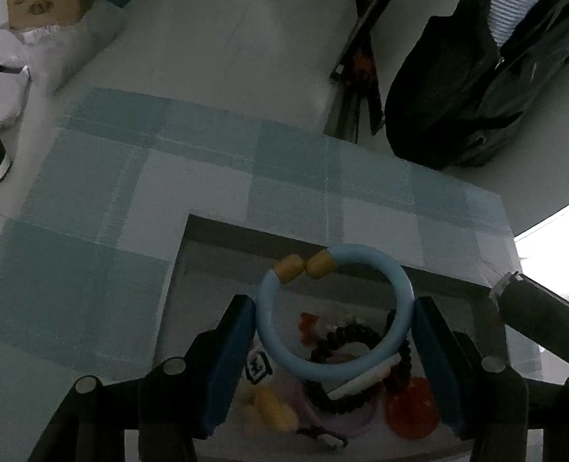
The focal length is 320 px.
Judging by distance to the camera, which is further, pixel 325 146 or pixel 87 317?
pixel 325 146

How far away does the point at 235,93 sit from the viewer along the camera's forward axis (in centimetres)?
82.8

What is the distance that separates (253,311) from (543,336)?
105 millimetres

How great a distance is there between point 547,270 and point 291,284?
2.009ft

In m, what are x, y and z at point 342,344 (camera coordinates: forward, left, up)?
(0.146, -0.027, -0.055)

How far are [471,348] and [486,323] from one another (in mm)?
112

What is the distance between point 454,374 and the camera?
68 millimetres

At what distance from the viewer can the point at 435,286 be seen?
0.530 ft

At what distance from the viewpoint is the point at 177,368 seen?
3.04 inches

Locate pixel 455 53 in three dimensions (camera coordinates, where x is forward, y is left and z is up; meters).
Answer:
(0.344, -0.225, 0.246)

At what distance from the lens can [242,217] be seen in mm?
199

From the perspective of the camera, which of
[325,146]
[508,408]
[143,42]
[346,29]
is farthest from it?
[346,29]

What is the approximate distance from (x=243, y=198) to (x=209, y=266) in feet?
0.197

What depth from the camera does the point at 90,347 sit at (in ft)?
0.443

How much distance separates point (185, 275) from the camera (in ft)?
0.549

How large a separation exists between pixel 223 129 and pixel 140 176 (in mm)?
72

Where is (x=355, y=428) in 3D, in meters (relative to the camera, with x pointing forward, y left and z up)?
(0.144, -0.034, -0.106)

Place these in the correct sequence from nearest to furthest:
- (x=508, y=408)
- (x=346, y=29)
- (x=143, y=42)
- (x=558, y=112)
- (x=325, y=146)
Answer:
(x=508, y=408) → (x=325, y=146) → (x=558, y=112) → (x=143, y=42) → (x=346, y=29)

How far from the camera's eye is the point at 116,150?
0.188 metres

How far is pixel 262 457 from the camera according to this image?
0.135 metres

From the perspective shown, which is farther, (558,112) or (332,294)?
(558,112)

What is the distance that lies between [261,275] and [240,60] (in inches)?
36.64

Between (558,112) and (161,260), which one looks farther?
(558,112)
